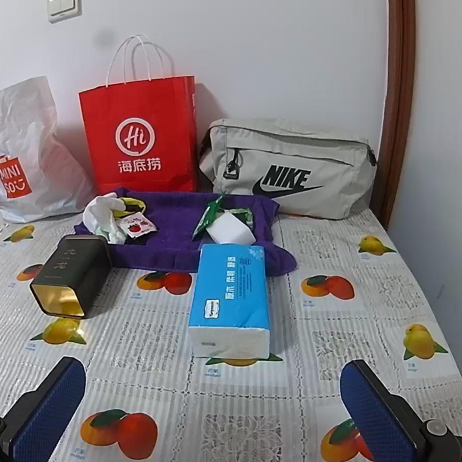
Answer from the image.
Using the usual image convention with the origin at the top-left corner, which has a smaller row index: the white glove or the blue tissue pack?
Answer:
the white glove
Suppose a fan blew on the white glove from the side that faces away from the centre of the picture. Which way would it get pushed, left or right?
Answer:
right
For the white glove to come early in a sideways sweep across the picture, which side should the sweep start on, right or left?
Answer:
left
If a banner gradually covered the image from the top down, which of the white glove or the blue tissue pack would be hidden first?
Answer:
the white glove
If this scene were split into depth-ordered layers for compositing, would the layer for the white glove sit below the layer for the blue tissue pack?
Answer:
yes
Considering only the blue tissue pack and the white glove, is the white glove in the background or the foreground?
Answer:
the background
